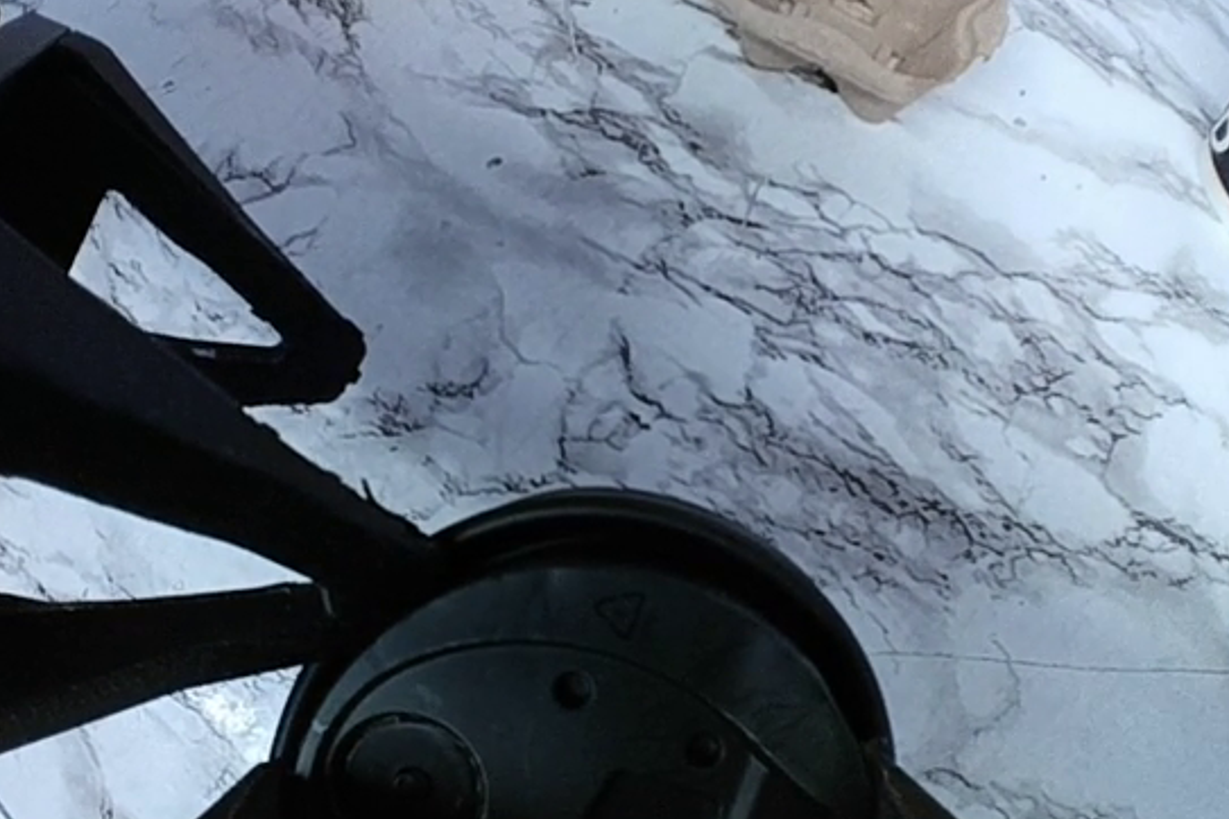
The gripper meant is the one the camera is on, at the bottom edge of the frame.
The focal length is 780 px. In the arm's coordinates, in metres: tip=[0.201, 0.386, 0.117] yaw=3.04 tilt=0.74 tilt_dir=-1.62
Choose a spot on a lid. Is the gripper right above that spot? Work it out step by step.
Lid: pixel (580, 759)
Where the gripper would land: (570, 808)
Gap right in the picture ≈ 0.002 m
Gap up in the picture ≈ 0.009 m
Picture right, in the arm's axes = (cos(yaw), sin(yaw)) = (cos(3.04), sin(3.04)) = (-0.995, 0.101)
Picture up, in the arm's axes = (-sin(yaw), cos(yaw)) = (-0.101, -0.995)
Move = gap right × picture right + gap up × picture up = 0.002 × (-0.995, 0.101) + 0.009 × (-0.101, -0.995) = (-0.003, -0.009) m
New position = tip + move = (0.201, 0.386) + (-0.003, -0.009) = (0.198, 0.377) m
Distance to move = √((-0.003)² + (-0.009)²) = 0.009 m
Lined up (within 0.02 m)? 0.009 < 0.02, so yes
